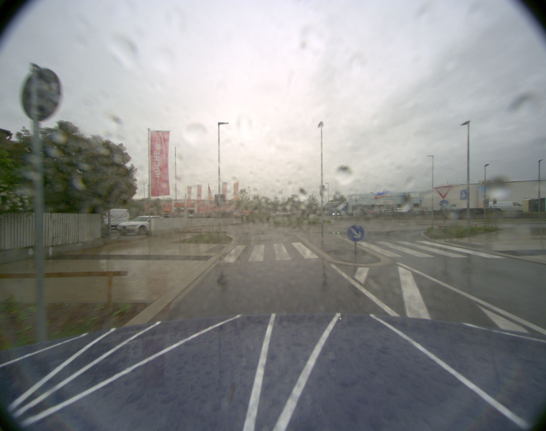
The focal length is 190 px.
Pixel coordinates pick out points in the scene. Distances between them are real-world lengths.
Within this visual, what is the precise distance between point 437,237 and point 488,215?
99.6ft

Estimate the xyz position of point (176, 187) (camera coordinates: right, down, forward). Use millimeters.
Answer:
(-9336, -2863, 18345)

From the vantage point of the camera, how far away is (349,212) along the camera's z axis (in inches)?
2200

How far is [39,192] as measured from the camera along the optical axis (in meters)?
8.18

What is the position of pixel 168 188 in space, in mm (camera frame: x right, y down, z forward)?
(-8202, -2251, 14911)

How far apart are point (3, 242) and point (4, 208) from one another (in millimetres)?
1265

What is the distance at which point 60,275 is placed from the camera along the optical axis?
531 centimetres

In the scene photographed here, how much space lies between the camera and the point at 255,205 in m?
75.9

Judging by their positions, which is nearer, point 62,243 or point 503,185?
point 62,243

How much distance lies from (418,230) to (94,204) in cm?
4168

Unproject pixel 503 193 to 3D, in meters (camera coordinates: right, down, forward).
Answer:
(48.88, -5.24, 40.78)

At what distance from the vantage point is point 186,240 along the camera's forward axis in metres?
13.3

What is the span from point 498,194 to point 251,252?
59.1 m

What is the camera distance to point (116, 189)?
334 inches

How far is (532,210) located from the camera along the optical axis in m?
29.0

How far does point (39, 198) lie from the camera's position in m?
8.13

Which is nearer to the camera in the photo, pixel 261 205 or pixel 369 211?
pixel 369 211

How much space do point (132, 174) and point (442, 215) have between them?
41866 mm

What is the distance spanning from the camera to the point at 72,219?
815cm

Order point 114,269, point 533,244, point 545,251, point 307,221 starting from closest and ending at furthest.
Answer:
1. point 114,269
2. point 545,251
3. point 533,244
4. point 307,221

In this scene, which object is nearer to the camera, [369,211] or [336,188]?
[336,188]

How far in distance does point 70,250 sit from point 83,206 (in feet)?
6.90

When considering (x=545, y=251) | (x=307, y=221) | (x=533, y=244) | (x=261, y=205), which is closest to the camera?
(x=545, y=251)
